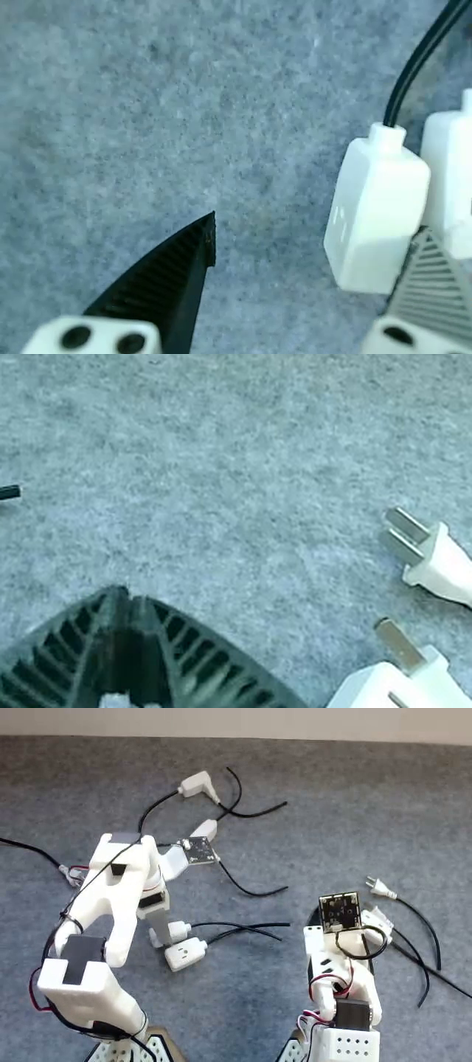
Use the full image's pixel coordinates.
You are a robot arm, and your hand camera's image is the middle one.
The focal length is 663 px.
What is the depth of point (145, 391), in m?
0.245
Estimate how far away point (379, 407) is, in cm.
27.2
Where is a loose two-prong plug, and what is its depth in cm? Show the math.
Position in the image: (441, 562)
Opposite edges: (427, 590), (467, 555)
Apparent span = sqrt((467 - 427)^2 + (590 - 555)^2) = 53 px
True span ≈ 1.8 cm
Depth = focal length * true span / apparent span = 663 * 1.8 / 53 = 22.5 cm
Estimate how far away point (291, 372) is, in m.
0.270
